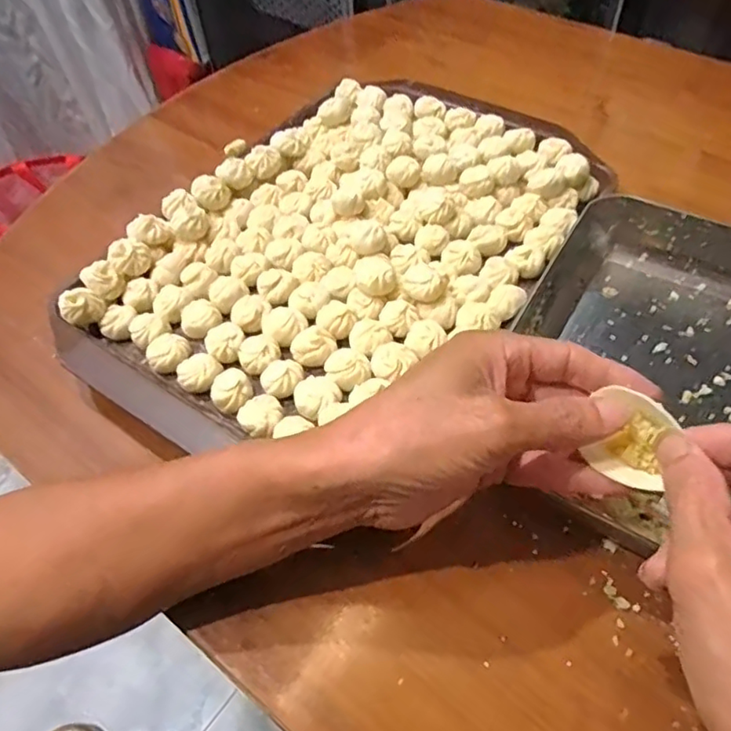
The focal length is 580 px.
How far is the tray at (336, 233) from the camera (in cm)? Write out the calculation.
Edge pixels: (149, 427), (534, 120)
Real size ≈ 37.7 cm
Size in pixels = √((534 − 149)² + (427 − 120)²) = 492 px
Depth = focal length × real size ÷ size in pixels = 580 × 37.7 ÷ 492 = 44.4 cm
